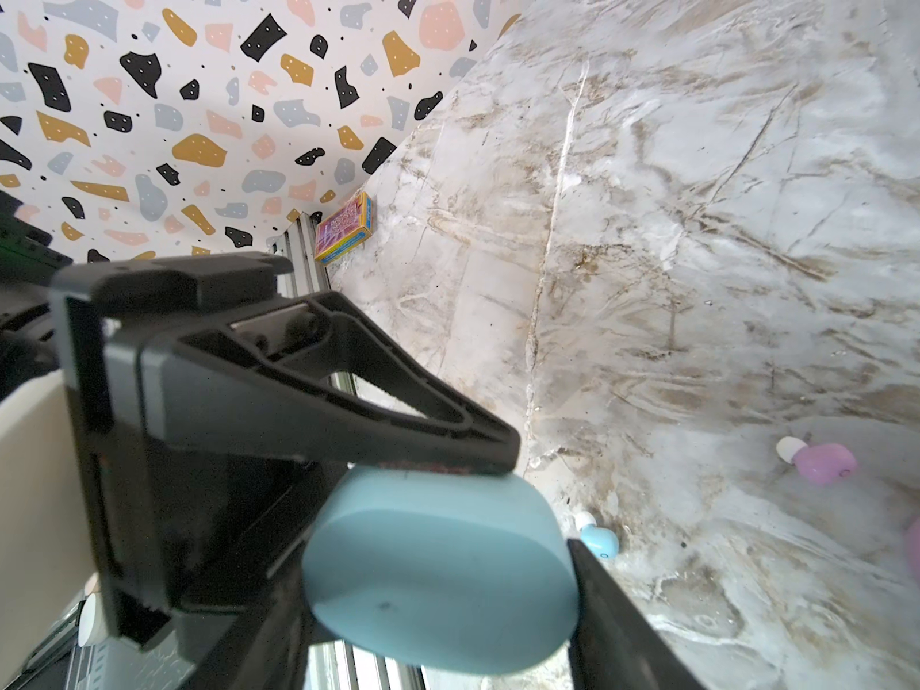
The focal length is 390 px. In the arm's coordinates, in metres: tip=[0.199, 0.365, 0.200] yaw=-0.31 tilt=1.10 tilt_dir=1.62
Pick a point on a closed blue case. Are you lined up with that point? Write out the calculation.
Closed blue case: at (434, 574)
Spot straight below the gripper: (611, 568)
Gap right in the image ~ 0.009 m, after correcting for the viewing angle (in raw pixels, the point is left of the landing spot)
Gap up in the image ~ -0.002 m
Image right, in the arm's axes = (cos(yaw), sin(yaw)) = (cos(-0.31), sin(-0.31)) = (0.952, -0.305)
Image up, in the arm's axes = (-sin(yaw), cos(yaw)) = (0.305, 0.952)
Move = gap right * image right + gap up * image up = 0.009 * (0.952, -0.305) + (-0.002) * (0.305, 0.952) = (0.008, -0.005) m
New position = tip + move = (0.199, 0.365) + (0.008, -0.005) = (0.207, 0.360) m
Length of the move = sqrt(0.008**2 + (-0.005)**2) = 0.009 m
Lined up (within 0.02 m)? 0.009 < 0.02, so yes
